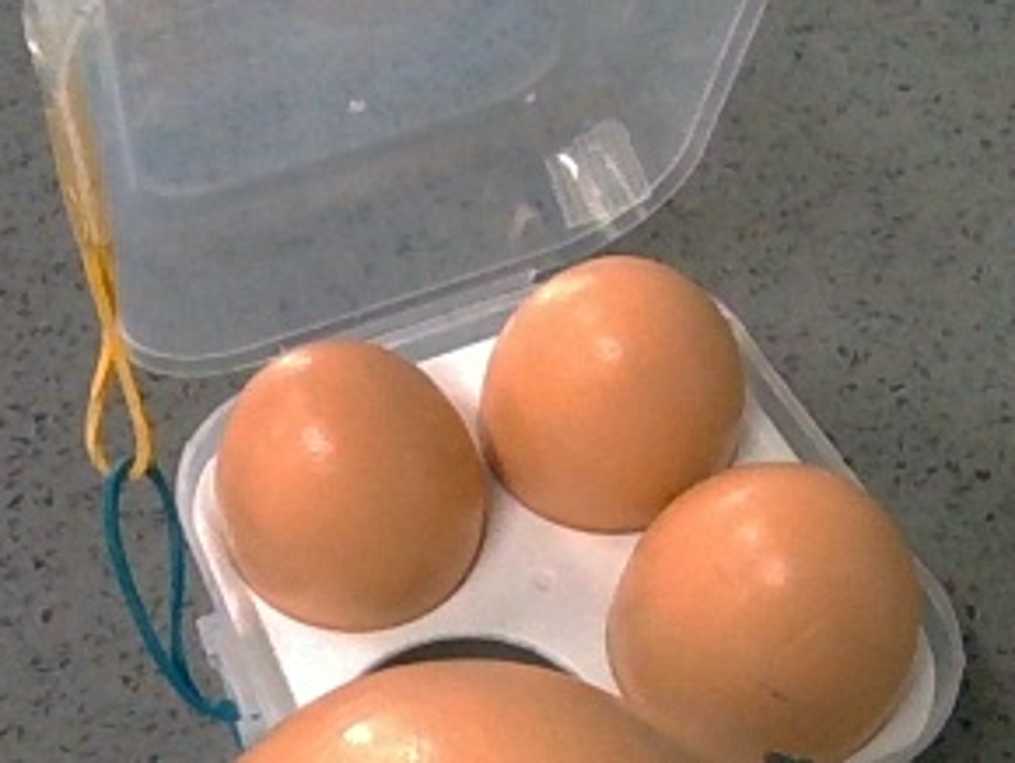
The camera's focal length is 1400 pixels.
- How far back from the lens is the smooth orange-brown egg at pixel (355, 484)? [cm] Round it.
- About 20 centimeters
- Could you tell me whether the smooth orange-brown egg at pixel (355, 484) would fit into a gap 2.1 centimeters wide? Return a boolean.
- False
